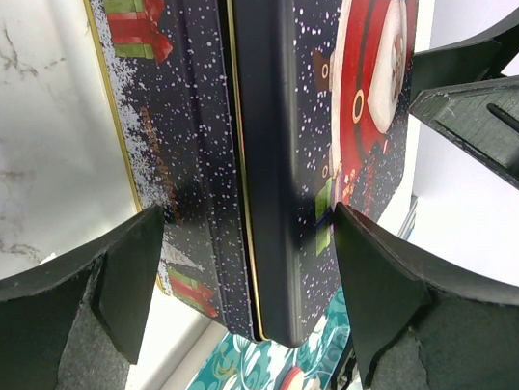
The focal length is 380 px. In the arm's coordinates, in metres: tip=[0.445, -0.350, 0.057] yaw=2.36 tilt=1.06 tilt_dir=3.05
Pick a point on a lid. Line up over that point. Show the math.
Lid: pixel (341, 79)
Spot straight below the gripper: (246, 214)
Offset right in the image: about 0.017 m
Offset up in the image: about 0.052 m
Image right, in the arm's axes = (cos(yaw), sin(yaw)) = (cos(2.36), sin(2.36)) = (-0.710, 0.704)
Image up, in the arm's axes = (-sin(yaw), cos(yaw)) = (-0.704, -0.710)
Move = offset right * image right + offset up * image up = 0.017 * (-0.710, 0.704) + 0.052 * (-0.704, -0.710) = (-0.049, -0.025) m
Target = tip + move = (0.445, -0.350) + (-0.049, -0.025) = (0.396, -0.375) m
Length of the move = sqrt((-0.049)^2 + (-0.025)^2) = 0.055 m
Lined up before moving (within 0.02 m)? 0.055 >= 0.02, so no
